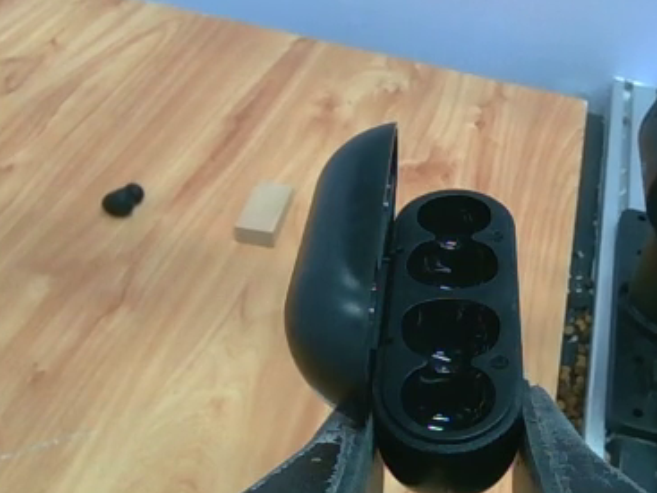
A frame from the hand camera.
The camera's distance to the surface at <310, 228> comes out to 0.13 m.
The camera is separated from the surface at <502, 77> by 0.72 m.
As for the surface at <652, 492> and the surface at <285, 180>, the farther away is the surface at <285, 180>.
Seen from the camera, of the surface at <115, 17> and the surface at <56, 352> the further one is the surface at <115, 17>.
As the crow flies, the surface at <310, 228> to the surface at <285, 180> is 0.42 m.
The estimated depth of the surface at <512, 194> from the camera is 0.55 m.
